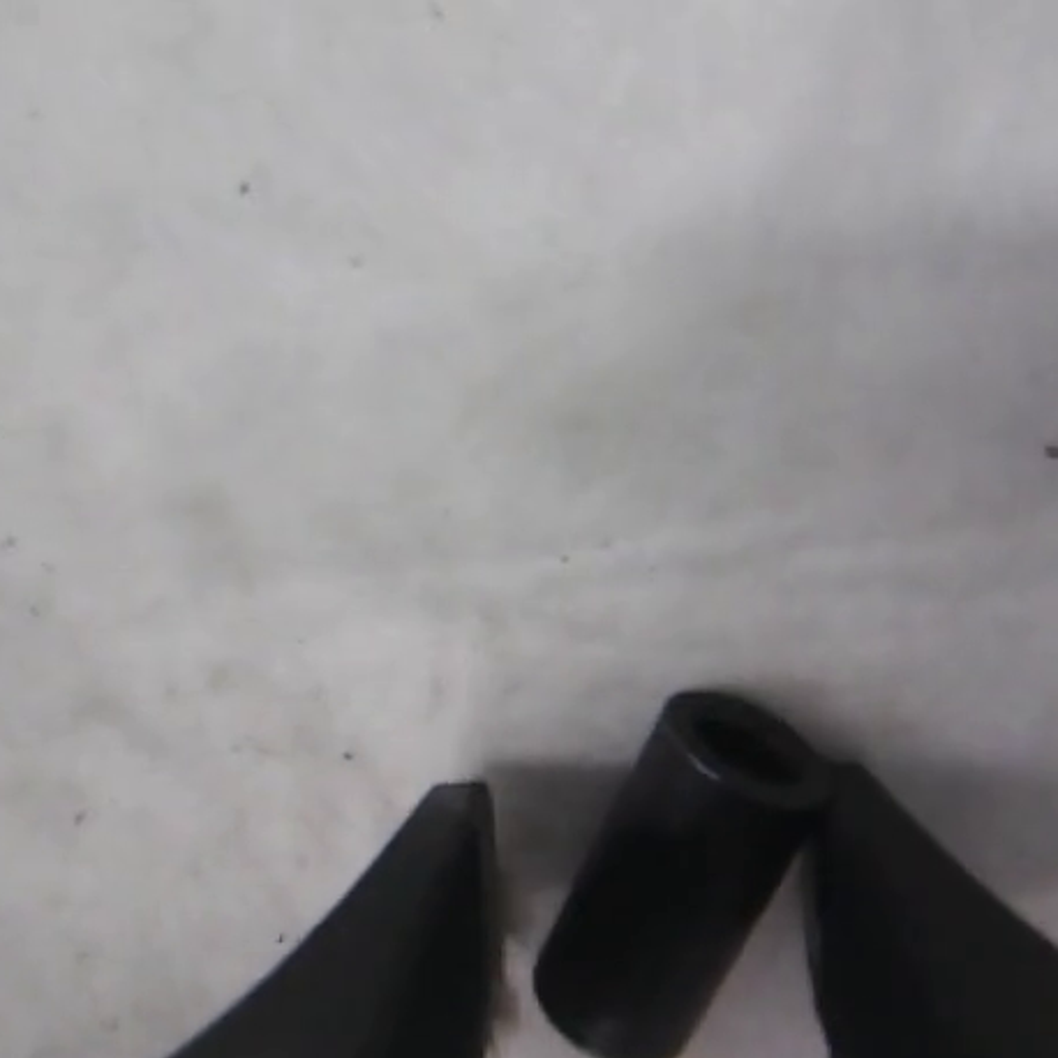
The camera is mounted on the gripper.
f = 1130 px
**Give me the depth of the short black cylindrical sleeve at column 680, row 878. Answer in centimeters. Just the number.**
10.9

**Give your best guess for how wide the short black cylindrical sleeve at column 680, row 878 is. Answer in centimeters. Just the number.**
1.8

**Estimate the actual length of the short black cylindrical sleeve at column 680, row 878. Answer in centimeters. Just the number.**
3.9

